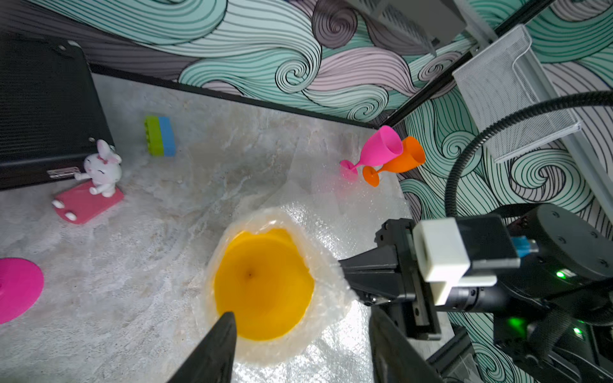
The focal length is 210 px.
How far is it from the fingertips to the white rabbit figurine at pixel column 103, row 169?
I estimate 14.0 inches.

